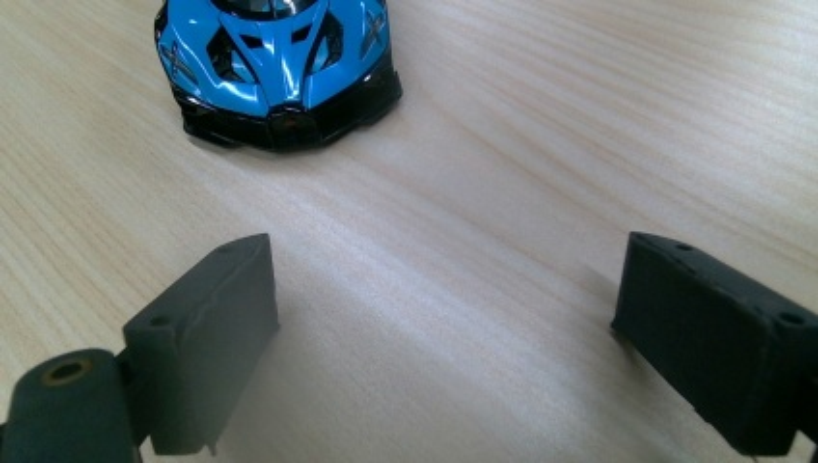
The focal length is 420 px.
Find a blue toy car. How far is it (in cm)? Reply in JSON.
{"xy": [280, 64], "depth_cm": 11.7}
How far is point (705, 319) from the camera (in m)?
0.07
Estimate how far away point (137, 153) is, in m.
0.13
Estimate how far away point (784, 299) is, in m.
0.06
